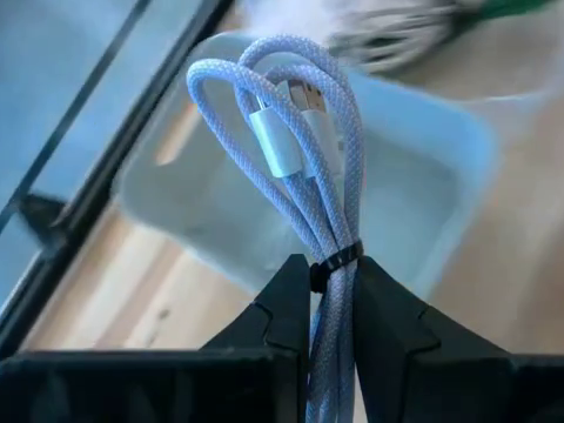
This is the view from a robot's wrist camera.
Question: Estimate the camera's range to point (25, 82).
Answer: 183.9 cm

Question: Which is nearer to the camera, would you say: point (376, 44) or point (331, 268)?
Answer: Point (331, 268)

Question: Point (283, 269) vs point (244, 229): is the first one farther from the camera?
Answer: No

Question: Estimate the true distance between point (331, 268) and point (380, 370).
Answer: 2.7 cm

